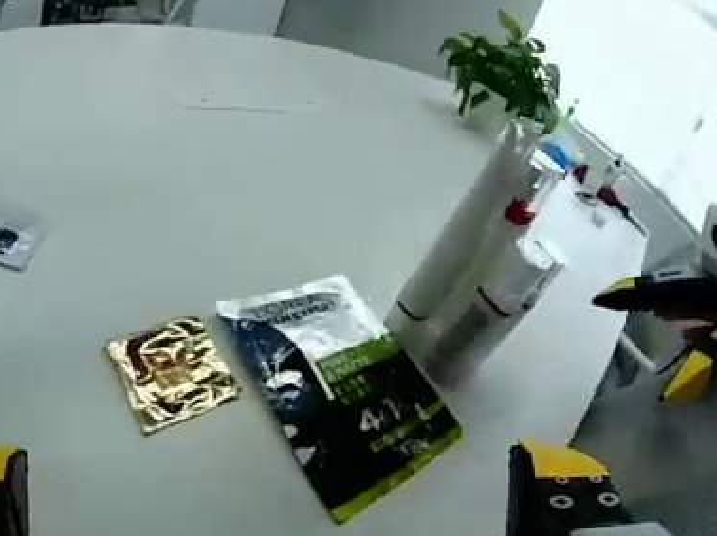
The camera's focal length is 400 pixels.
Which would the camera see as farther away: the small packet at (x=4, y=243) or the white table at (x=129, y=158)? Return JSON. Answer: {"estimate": "white table"}
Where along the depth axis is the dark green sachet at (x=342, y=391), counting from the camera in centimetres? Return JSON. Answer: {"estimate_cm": 25}
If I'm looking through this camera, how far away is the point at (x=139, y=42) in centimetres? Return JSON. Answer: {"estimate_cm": 66}
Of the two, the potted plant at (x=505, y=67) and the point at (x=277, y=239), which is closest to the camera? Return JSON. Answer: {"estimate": "point at (x=277, y=239)"}
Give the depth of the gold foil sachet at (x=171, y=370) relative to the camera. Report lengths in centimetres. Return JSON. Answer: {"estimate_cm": 21}
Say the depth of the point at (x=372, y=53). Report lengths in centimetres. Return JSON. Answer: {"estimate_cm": 291}
